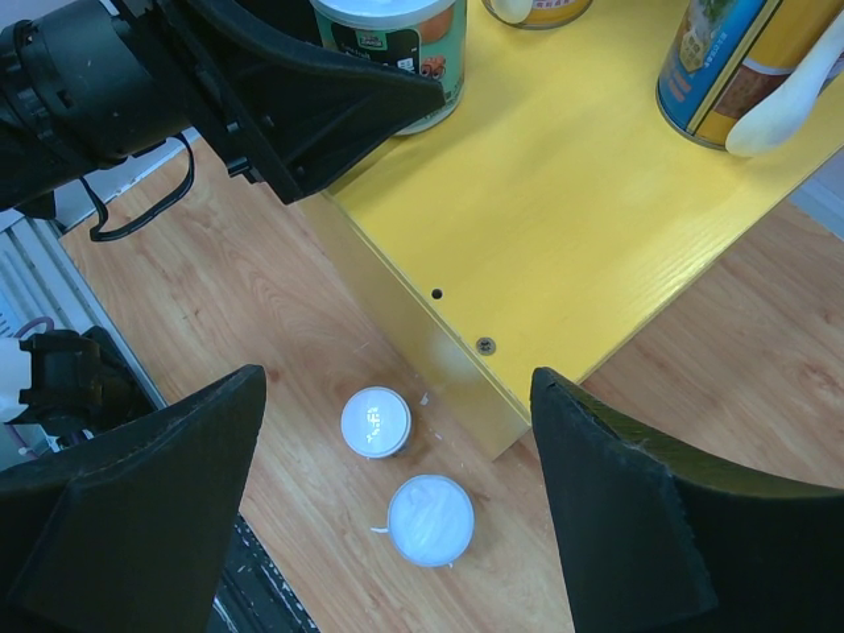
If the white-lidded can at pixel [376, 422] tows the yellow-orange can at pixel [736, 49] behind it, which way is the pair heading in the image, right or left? Left
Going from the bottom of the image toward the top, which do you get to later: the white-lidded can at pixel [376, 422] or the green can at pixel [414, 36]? The green can
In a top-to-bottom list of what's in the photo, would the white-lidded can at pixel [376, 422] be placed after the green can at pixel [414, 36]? Yes
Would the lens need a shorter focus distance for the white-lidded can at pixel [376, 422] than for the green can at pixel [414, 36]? No
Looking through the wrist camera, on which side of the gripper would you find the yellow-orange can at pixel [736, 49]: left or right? Right
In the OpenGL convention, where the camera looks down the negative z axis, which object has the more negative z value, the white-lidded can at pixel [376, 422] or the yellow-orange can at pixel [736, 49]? The white-lidded can
